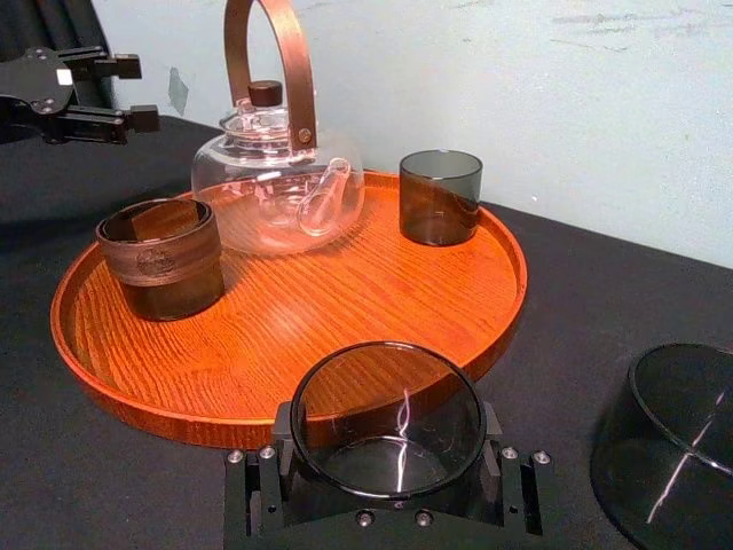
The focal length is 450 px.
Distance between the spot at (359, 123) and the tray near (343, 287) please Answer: approx. 28.3 cm
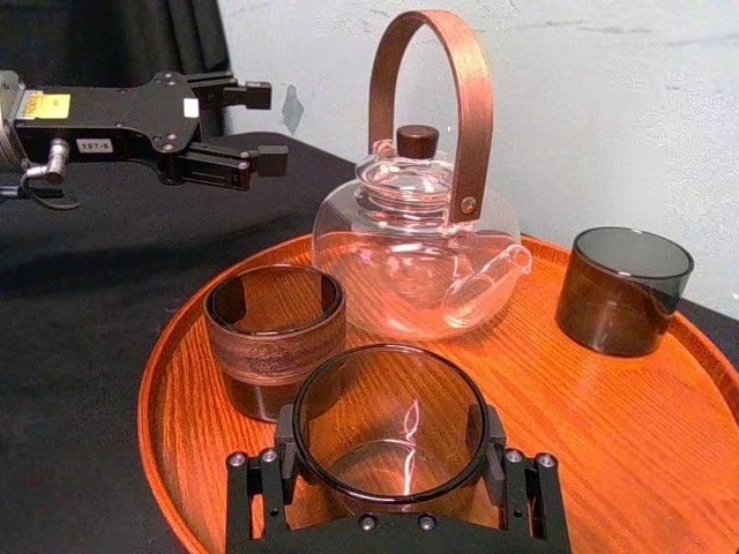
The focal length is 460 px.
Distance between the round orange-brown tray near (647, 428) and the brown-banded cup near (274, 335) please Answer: approx. 19.7 cm
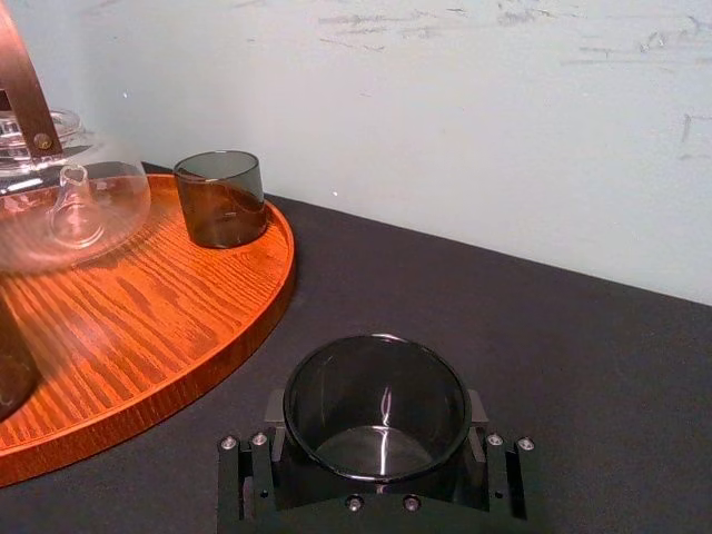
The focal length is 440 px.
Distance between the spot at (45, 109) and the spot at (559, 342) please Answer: approx. 35.4 cm
